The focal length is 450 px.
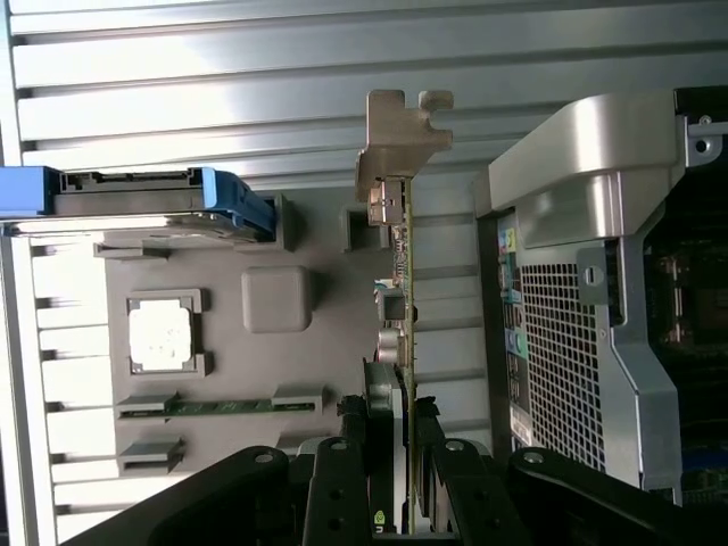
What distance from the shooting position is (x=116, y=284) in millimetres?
335

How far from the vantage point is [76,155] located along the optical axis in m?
0.341

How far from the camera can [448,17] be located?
33.9 cm

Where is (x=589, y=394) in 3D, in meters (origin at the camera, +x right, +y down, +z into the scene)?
(0.108, 0.055, 0.211)

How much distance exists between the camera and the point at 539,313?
0.266 m

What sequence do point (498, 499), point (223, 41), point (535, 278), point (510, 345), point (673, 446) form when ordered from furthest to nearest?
1. point (223, 41)
2. point (510, 345)
3. point (535, 278)
4. point (673, 446)
5. point (498, 499)

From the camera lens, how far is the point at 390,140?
123 mm

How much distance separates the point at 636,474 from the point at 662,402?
3.1 centimetres

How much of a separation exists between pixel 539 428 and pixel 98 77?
15.89 inches

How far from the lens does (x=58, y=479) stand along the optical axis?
34.5 centimetres

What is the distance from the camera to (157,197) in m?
0.185

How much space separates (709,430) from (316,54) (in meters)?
0.406

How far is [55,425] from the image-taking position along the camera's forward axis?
345 millimetres

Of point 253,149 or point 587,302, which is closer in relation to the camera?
point 587,302

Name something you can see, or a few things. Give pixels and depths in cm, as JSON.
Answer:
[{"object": "metal bracket", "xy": [398, 149], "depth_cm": 12.6}]

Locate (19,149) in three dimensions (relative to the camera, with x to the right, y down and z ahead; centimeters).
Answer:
(-26.4, -9.9, 34.1)

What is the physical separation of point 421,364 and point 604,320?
0.169 meters

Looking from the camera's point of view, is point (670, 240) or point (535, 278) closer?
point (535, 278)
